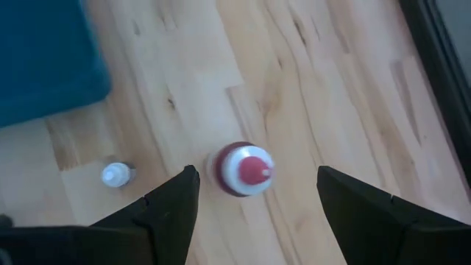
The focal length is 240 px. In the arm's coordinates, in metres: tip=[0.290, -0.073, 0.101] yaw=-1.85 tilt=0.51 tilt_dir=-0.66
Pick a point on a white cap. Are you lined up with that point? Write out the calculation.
White cap: at (116, 171)
Where the gripper would land: (249, 173)
Offset right in the image ≈ -0.081 m
Offset up in the image ≈ -0.001 m
Image right, in the arm's axes = (cos(yaw), sin(yaw)) = (cos(-1.85), sin(-1.85)) = (-0.276, -0.961)
Image up, in the arm's axes = (-sin(yaw), cos(yaw)) = (0.961, -0.276)
Move = offset right × image right + offset up × image up = -0.081 × (-0.276, -0.961) + (-0.001) × (0.961, -0.276) = (0.021, 0.078) m
Goal = tip + move = (0.290, -0.073) + (0.021, 0.078) = (0.311, 0.005) m
Length of the move = √(0.021² + 0.078²) = 0.081 m
Lined up (within 0.02 m)? 0.081 ≥ 0.02, so no
